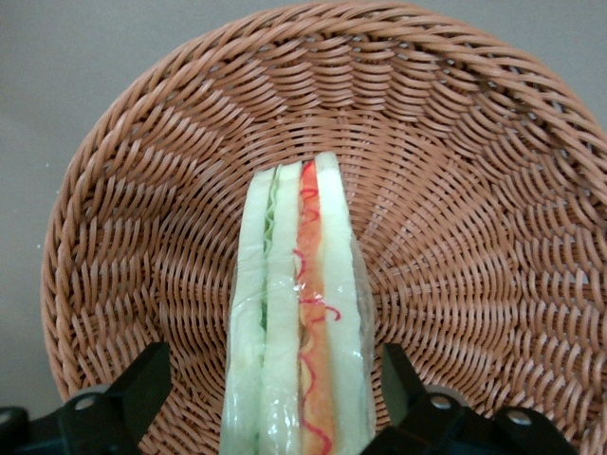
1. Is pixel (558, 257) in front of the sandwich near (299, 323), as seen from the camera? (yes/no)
no
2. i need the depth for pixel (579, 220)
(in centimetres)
17.3 cm
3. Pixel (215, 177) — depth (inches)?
8.3 in
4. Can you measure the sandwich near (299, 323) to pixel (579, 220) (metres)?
0.143 m
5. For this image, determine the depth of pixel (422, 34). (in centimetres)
15.4 cm
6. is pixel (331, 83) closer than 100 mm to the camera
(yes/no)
no
